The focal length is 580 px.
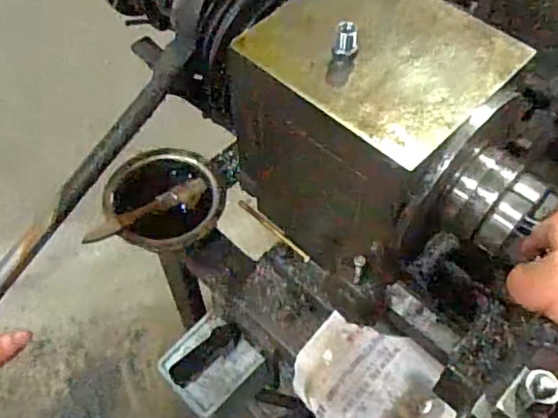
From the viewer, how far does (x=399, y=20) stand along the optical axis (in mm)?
437

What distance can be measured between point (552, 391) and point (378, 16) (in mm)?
285

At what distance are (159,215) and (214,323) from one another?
141mm

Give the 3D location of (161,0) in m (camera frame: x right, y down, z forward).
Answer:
(-0.105, -0.187, 0.518)

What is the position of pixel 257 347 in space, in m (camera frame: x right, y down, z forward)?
(-0.024, 0.158, 0.663)

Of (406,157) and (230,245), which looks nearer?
(406,157)

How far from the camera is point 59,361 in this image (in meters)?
1.372

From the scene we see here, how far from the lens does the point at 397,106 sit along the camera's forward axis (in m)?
0.400

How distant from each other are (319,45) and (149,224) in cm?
31.7

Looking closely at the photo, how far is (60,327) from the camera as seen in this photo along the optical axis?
54.11 inches

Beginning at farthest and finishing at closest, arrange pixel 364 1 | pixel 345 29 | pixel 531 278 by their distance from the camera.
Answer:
pixel 364 1 > pixel 345 29 > pixel 531 278

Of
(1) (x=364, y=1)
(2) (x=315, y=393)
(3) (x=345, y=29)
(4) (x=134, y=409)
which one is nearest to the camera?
(3) (x=345, y=29)

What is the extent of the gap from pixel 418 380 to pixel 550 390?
0.815 feet

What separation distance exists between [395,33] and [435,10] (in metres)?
0.044

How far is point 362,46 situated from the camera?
0.426 metres

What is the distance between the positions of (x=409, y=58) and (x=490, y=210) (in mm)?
125

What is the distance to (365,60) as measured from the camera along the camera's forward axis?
42.0 centimetres

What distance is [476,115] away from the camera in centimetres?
40.1

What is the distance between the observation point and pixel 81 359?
139.2cm

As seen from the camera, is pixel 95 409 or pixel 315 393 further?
pixel 95 409

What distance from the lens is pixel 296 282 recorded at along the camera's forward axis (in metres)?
0.658

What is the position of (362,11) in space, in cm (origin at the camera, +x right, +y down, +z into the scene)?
(6.4, -15.2, 44.5)

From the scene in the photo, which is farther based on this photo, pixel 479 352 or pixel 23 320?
pixel 23 320
